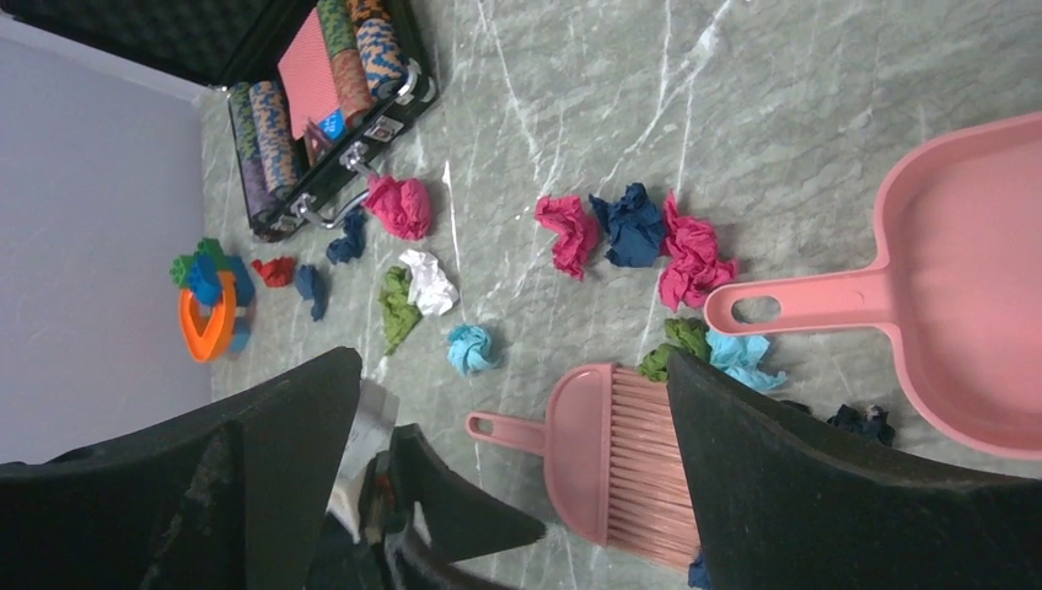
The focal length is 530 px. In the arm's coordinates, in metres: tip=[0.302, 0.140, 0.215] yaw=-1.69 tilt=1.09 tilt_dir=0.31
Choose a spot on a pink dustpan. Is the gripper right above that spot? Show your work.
Pink dustpan: pixel (945, 291)
Spot straight below the gripper: (737, 343)
Offset right in the picture ≈ 0.095 m
Offset up in the picture ≈ 0.025 m
Picture right, in the arm's axes = (cos(yaw), sin(yaw)) = (cos(-1.69), sin(-1.69)) = (-0.119, -0.993)
Picture up, in the arm's axes = (-sin(yaw), cos(yaw)) = (0.993, -0.119)
Move = offset right × picture right + offset up × picture up = 0.095 × (-0.119, -0.993) + 0.025 × (0.993, -0.119) = (0.014, -0.097) m
Target = tip + move = (0.302, 0.140) + (0.014, -0.097) = (0.316, 0.043) m
Length of the move = √(0.014² + (-0.097)²) = 0.098 m
Lined up (within 0.02 m)? 0.098 ≥ 0.02, so no
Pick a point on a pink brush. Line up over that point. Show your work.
Pink brush: pixel (602, 443)
Spot straight below the gripper: (737, 343)
Offset right in the picture ≈ -0.092 m
Offset up in the picture ≈ -0.067 m
Picture right, in the arm's axes = (cos(yaw), sin(yaw)) = (cos(-1.69), sin(-1.69)) = (-0.119, -0.993)
Picture up, in the arm's axes = (-sin(yaw), cos(yaw)) = (0.993, -0.119)
Move = offset right × picture right + offset up × picture up = -0.092 × (-0.119, -0.993) + (-0.067) × (0.993, -0.119) = (-0.056, 0.099) m
Target = tip + move = (0.302, 0.140) + (-0.056, 0.099) = (0.246, 0.239) m
Length of the move = √((-0.056)² + 0.099²) = 0.114 m
Lined up already (within 0.02 m)? 0.114 ≥ 0.02, so no
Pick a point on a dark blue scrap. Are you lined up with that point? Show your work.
Dark blue scrap: pixel (630, 221)
Spot straight below the gripper: (737, 343)
Offset right in the picture ≈ -0.061 m
Offset up in the picture ≈ 0.075 m
Picture right, in the arm's axes = (cos(yaw), sin(yaw)) = (cos(-1.69), sin(-1.69)) = (-0.119, -0.993)
Picture up, in the arm's axes = (-sin(yaw), cos(yaw)) = (0.993, -0.119)
Move = offset right × picture right + offset up × picture up = -0.061 × (-0.119, -0.993) + 0.075 × (0.993, -0.119) = (0.082, 0.052) m
Target = tip + move = (0.302, 0.140) + (0.082, 0.052) = (0.384, 0.192) m
Length of the move = √(0.082² + 0.052²) = 0.097 m
Lined up (within 0.02 m)? 0.097 ≥ 0.02, so no
